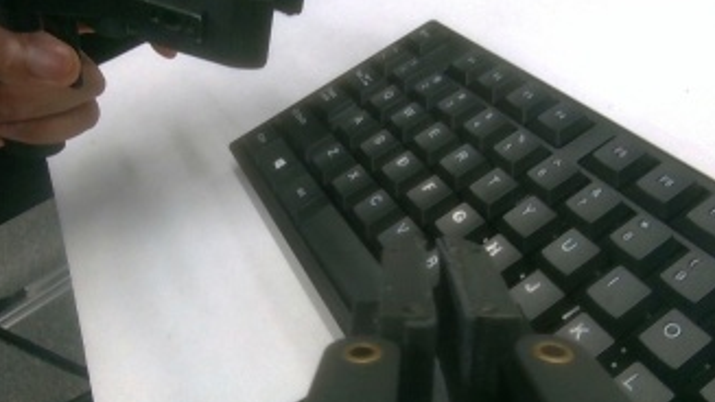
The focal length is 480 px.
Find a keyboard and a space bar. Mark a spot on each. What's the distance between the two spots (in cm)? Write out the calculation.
Keyboard: pixel (436, 147), depth: about 18.9 cm
Space bar: pixel (342, 256), depth: about 17.3 cm
Difference in the image plane: about 5.6 cm
Depth difference = 18.9 - 17.3 = 1.6 cm
Straight-line distance = sqrt(difference in the image plane^2 + depth difference^2) = sqrt(5.6^2 + 1.6^2) = 5.8 cm
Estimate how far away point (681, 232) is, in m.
0.146
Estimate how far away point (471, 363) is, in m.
0.071
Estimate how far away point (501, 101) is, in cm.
19.6
